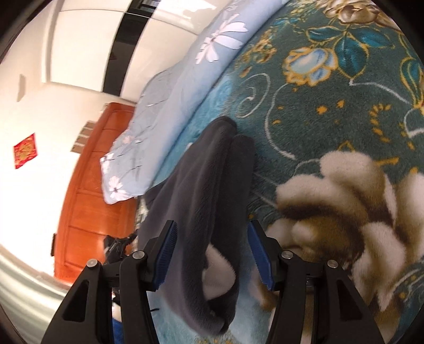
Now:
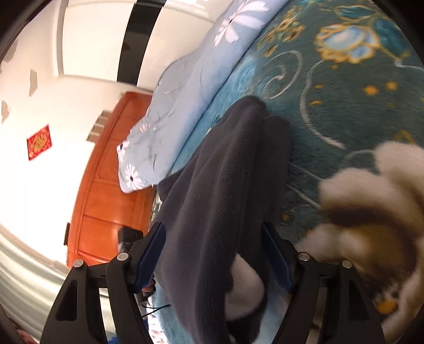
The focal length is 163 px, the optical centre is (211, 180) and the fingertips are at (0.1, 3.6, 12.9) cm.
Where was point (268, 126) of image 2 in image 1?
[236, 143]
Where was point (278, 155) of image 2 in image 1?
[244, 167]
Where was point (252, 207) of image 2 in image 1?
[223, 207]
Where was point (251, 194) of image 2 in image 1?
[221, 197]
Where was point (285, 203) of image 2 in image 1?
[250, 205]
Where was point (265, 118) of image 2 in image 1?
[235, 137]
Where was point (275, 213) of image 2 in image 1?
[242, 213]
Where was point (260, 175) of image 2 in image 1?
[229, 182]
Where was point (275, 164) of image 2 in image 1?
[242, 174]
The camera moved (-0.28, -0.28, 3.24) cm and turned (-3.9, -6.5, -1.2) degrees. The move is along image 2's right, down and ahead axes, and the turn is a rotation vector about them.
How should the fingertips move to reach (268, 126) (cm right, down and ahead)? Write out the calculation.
Match in image 1: (236, 143)
Lens distortion: too large to triangulate
Estimated depth ≈ 12.9 cm
Right of the camera ≈ 5.0 cm
Down from the camera ≈ -4.8 cm
Offset = (right, down, depth) - fingertips = (5.0, -4.8, 12.9) - (0.1, 3.6, 12.9) = (4.9, -8.4, 0.0) cm
Between the fingers? no
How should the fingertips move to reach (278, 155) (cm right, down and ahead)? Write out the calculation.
Match in image 1: (244, 167)
Lens distortion: too large to triangulate
Estimated depth ≈ 12.1 cm
Right of the camera ≈ 5.3 cm
Down from the camera ≈ -2.0 cm
Offset = (right, down, depth) - fingertips = (5.3, -2.0, 12.1) - (0.1, 3.6, 12.9) = (5.2, -5.6, -0.8) cm
Between the fingers? no
